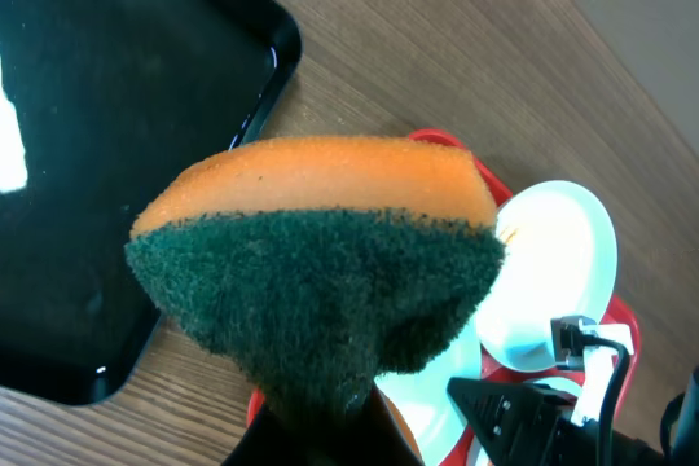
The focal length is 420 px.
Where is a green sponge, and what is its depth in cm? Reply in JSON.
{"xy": [330, 295], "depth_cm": 6.6}
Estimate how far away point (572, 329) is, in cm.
30.8
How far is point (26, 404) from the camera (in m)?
0.251
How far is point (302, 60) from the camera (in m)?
0.317
